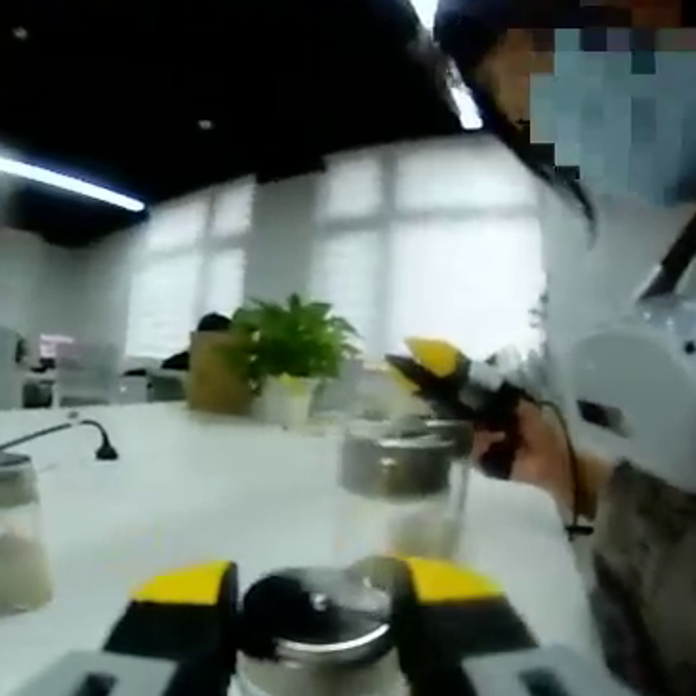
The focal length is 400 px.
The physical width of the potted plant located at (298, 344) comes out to 32.7 cm.
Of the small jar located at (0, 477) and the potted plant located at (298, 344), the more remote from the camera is the potted plant.
